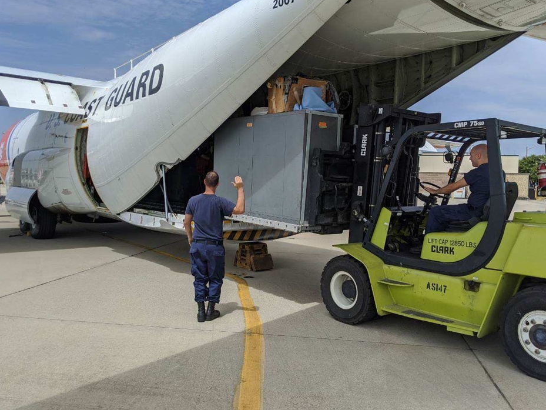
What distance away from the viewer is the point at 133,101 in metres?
8.16

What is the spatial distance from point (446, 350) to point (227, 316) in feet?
8.49

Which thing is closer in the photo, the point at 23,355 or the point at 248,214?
the point at 23,355

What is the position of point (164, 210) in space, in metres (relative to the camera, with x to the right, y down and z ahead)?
(-2.11, 0.11, 8.71)

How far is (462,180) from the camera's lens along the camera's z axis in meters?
4.94

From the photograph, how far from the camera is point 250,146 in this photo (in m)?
6.68

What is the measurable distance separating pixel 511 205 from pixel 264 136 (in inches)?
131

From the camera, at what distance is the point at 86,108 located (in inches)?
386

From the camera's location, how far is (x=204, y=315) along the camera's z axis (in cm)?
543

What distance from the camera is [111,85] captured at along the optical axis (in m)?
9.57

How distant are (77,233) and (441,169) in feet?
112

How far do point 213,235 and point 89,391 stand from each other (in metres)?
2.23

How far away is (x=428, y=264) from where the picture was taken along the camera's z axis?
4772mm

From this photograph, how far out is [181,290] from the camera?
6.81 metres

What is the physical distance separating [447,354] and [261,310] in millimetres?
2367

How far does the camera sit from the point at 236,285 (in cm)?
723

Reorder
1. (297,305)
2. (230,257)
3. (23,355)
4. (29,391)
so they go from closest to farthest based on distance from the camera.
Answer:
(29,391), (23,355), (297,305), (230,257)

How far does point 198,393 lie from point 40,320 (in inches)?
107

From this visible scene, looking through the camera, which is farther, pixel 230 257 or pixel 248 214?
pixel 230 257

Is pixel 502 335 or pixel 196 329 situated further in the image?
pixel 196 329

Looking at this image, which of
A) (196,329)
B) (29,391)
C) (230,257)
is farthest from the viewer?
(230,257)

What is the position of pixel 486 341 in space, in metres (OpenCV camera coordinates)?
(2.43, 1.55, 5.04)

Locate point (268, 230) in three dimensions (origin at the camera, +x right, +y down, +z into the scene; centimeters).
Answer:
(-8, 45, 802)
